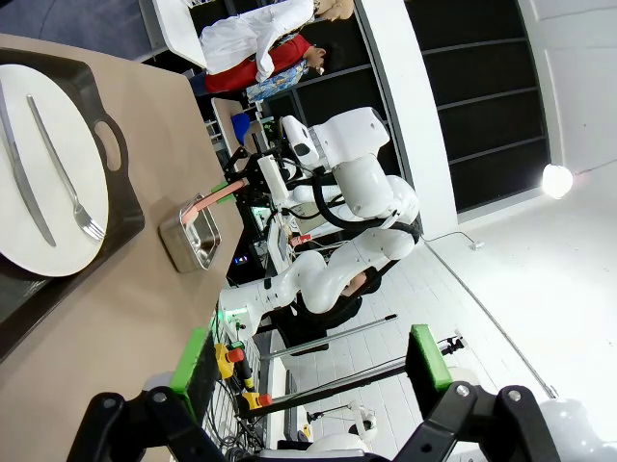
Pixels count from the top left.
> Which of these is closer to the viewer: the surface at (207, 216) or the surface at (371, 80)?
the surface at (207, 216)
> camera to the surface at (393, 118) distance pls
Roughly is fine.
15 ft
> How far does the surface at (371, 361) lie from the point of view of this shot? Roughly is fine.
11 ft
> How far is the surface at (371, 361) away from the surface at (371, 80)? Roughly is fine.
12 ft
> Camera-to-surface at (538, 45) range? Roughly is fine.
13 ft
